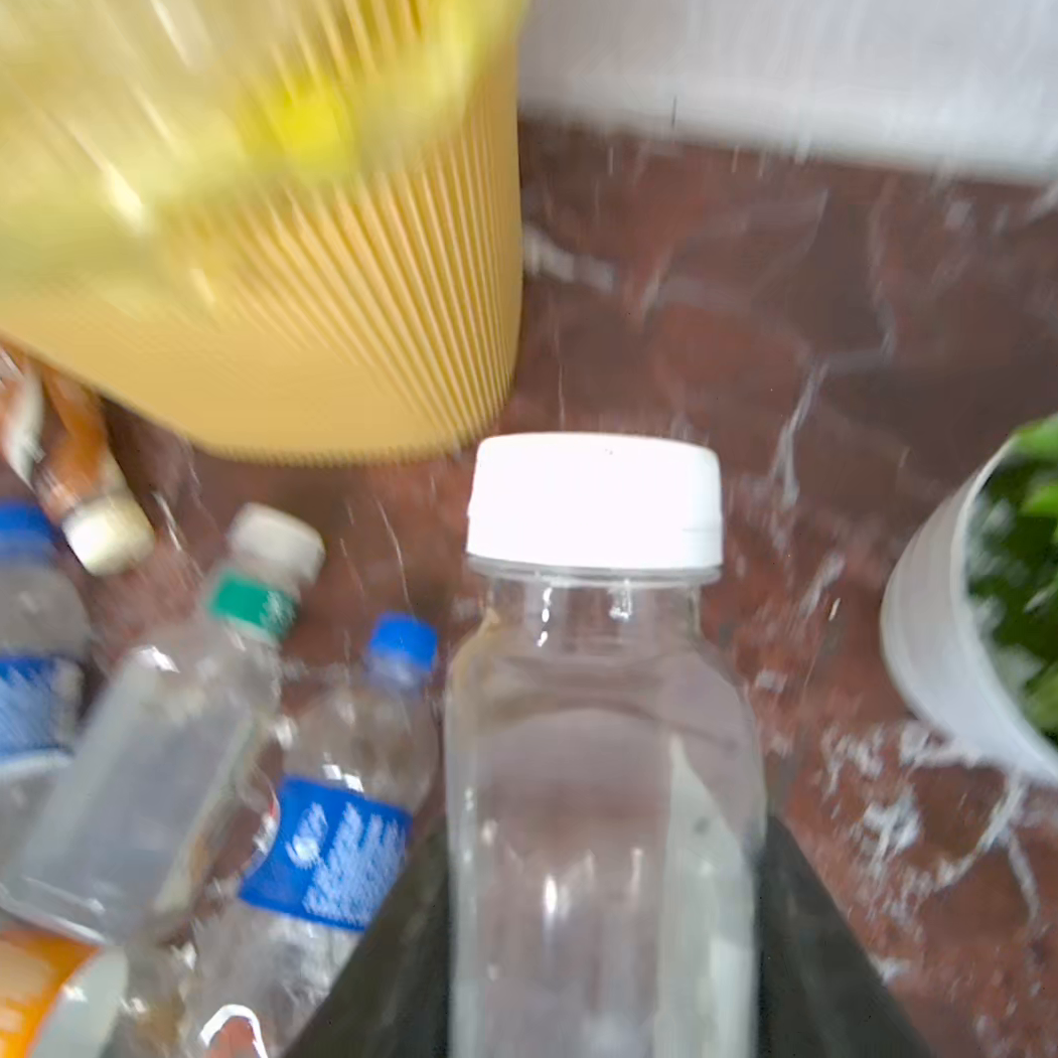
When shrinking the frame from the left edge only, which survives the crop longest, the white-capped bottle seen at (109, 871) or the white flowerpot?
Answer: the white flowerpot
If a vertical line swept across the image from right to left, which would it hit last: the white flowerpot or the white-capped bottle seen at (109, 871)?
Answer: the white-capped bottle
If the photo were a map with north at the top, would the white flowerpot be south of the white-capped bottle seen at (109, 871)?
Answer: no
